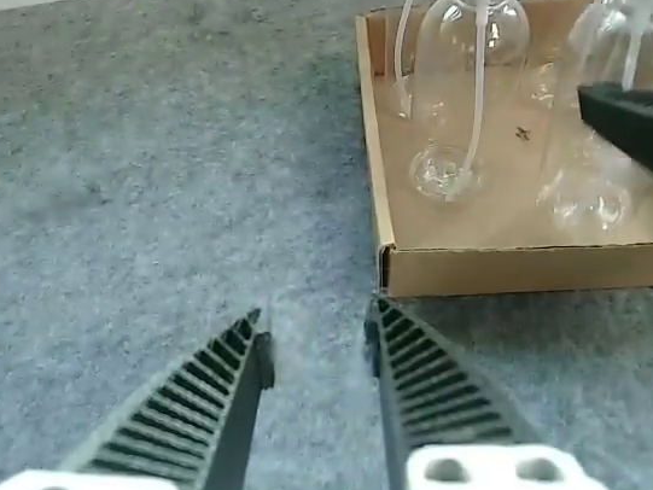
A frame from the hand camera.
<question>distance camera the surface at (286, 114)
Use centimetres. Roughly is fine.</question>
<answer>31</answer>
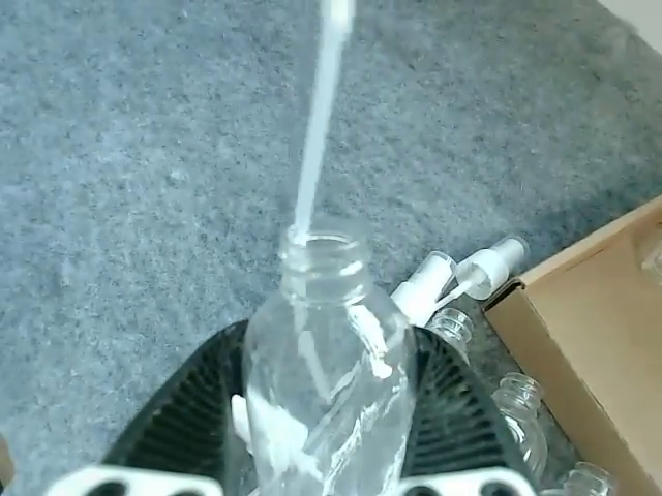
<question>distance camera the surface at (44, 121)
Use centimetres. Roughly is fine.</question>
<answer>26</answer>
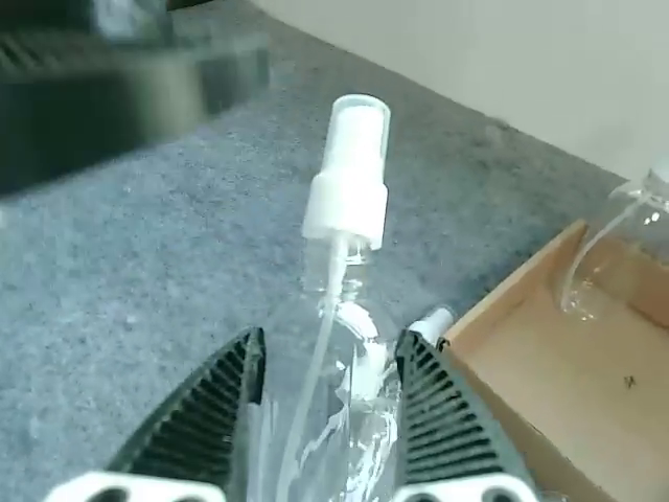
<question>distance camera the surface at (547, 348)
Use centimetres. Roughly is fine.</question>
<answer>29</answer>
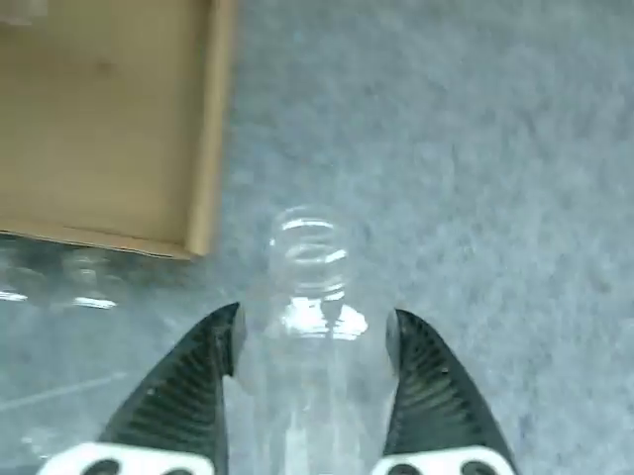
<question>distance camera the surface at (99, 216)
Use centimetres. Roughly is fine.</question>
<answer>25</answer>
